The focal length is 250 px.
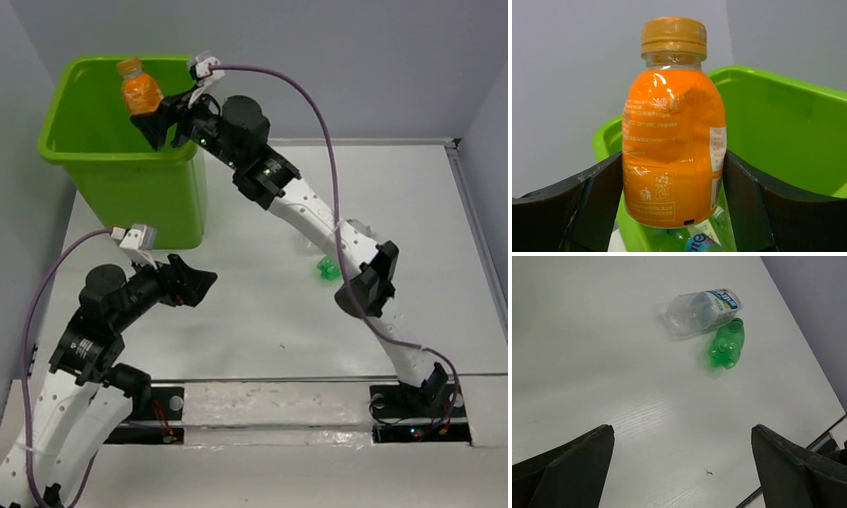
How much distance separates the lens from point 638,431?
380 mm

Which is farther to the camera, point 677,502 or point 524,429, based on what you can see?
point 677,502

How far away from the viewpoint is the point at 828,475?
0.064 m

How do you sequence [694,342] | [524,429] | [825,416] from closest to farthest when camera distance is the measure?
[524,429] → [694,342] → [825,416]

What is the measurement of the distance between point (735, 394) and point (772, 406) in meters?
0.108

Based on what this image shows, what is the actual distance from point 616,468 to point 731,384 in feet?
0.936

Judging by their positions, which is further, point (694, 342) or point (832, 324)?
point (832, 324)

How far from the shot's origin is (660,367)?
44.7cm

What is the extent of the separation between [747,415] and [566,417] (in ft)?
1.091

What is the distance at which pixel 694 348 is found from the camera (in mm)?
506

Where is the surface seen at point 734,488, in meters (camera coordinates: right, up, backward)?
(0.094, -0.183, -0.422)

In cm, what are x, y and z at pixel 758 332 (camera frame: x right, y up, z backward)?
(20.2, 12.4, -64.0)

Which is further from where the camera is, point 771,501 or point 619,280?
point 619,280

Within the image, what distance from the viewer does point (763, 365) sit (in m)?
0.598

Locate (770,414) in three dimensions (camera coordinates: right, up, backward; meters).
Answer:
(0.202, -0.071, -0.545)

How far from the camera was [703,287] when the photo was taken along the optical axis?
59.6cm

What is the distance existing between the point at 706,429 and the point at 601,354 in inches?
8.49

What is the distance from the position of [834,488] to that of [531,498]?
8.4cm

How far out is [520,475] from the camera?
0.238 feet

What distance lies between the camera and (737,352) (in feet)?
1.553

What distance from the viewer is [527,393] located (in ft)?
1.077

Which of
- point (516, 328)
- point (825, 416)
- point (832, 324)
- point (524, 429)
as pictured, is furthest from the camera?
point (832, 324)

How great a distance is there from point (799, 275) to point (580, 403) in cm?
77.1
